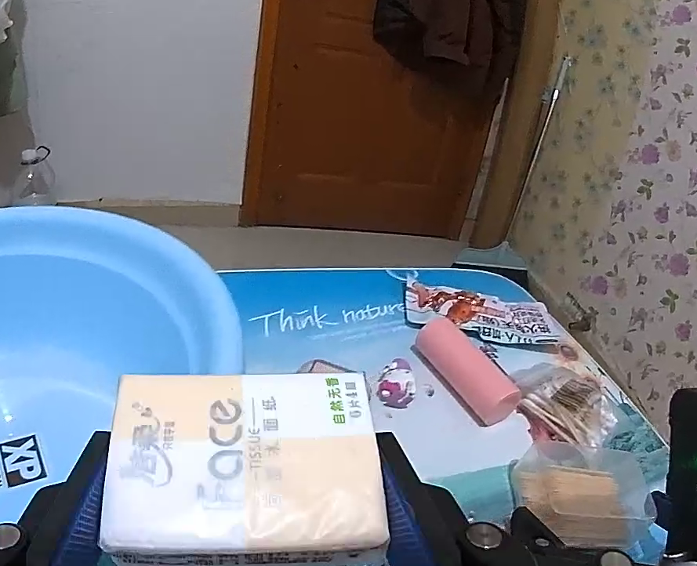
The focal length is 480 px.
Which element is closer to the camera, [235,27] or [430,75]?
[235,27]

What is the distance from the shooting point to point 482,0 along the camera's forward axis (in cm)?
129.2

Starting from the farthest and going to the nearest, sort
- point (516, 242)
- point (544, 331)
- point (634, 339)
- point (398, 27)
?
point (516, 242) > point (398, 27) > point (634, 339) > point (544, 331)

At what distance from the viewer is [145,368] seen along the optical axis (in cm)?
24.0

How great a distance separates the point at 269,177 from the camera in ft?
5.367

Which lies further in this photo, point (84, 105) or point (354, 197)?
point (354, 197)

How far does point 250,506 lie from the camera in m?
0.091

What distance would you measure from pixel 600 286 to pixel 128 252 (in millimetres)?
1456

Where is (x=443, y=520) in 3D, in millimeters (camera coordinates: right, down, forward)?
(20, 43, 82)

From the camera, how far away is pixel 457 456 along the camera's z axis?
0.942ft

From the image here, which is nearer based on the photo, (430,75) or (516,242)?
(430,75)

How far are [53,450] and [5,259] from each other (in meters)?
0.124

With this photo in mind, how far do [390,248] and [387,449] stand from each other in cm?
171.3

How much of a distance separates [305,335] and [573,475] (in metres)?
0.222

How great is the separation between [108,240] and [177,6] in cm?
133.4

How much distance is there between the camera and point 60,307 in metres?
0.255

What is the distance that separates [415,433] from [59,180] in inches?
61.60

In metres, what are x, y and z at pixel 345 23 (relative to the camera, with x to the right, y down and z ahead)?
(0.028, -0.845, 1.416)

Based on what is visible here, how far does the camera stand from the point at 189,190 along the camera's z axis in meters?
1.585

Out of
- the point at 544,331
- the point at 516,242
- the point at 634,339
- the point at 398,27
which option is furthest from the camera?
the point at 516,242

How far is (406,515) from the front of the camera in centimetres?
8.5

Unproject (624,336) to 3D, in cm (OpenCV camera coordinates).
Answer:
(83.7, 13.9, 126.7)

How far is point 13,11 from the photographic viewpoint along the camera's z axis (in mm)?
1044
